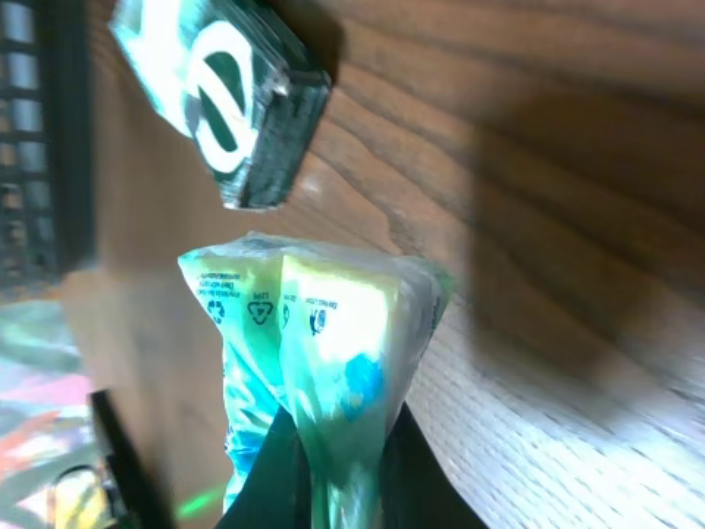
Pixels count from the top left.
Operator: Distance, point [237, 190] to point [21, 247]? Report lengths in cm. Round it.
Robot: approx. 37 cm
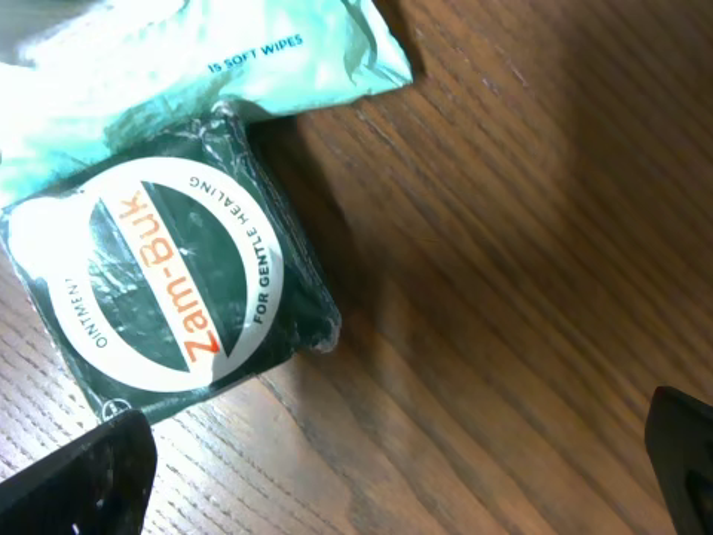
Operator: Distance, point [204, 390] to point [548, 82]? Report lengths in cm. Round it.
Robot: approx. 13 cm
